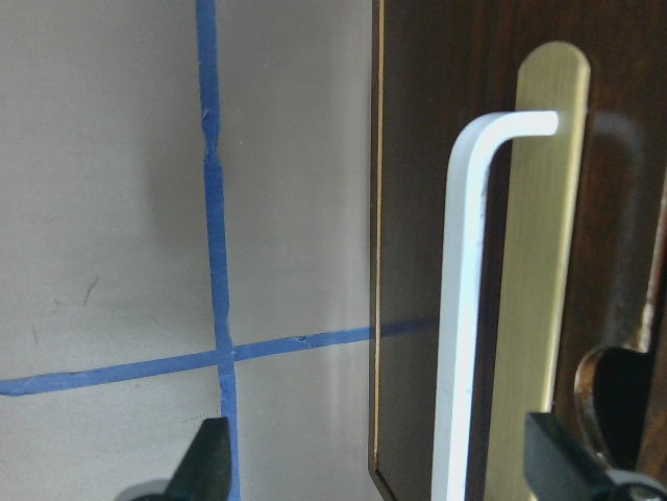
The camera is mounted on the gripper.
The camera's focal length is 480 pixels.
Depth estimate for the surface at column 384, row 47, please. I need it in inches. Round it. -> 11 in from the camera.
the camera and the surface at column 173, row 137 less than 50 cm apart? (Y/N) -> Y
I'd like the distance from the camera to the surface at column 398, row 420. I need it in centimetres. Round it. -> 31 cm, roughly.
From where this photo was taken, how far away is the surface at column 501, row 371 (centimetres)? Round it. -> Somewhere near 19 cm.
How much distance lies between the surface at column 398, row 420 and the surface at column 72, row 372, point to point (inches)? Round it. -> Around 8 in.
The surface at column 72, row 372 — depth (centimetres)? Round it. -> Roughly 28 cm from the viewpoint.
